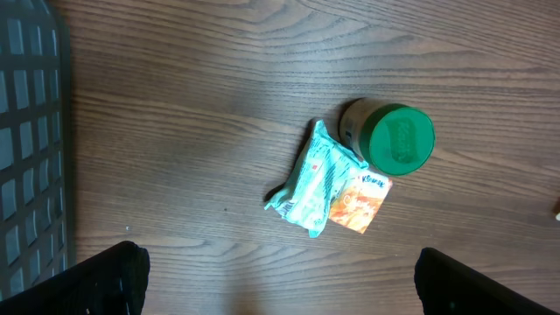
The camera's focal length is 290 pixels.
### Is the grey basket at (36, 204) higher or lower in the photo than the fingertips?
higher

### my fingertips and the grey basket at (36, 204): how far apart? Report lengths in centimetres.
23.4 centimeters

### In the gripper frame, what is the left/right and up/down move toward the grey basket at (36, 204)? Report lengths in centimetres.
19.5 centimeters left, then 6.0 centimeters down

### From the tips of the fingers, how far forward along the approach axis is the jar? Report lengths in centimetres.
16.8 centimeters

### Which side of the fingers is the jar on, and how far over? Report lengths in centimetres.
9.4 centimeters right

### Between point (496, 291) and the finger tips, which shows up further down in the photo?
point (496, 291)

